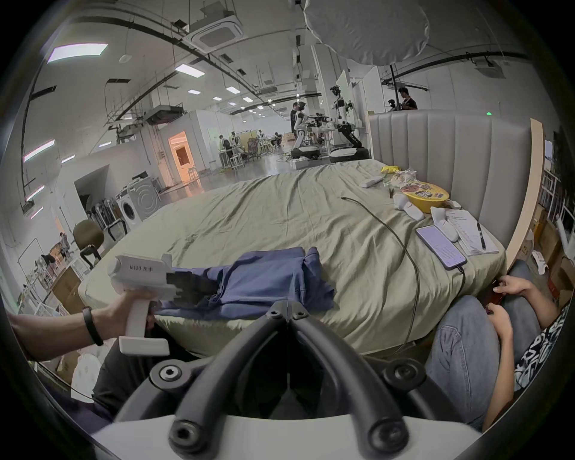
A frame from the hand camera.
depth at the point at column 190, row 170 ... 6.27 m.
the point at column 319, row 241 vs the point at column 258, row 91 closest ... The point at column 319, row 241.
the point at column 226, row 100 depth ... 5.75 m.
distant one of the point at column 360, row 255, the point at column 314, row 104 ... The point at column 314, row 104.
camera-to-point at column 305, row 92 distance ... 5.67 m.
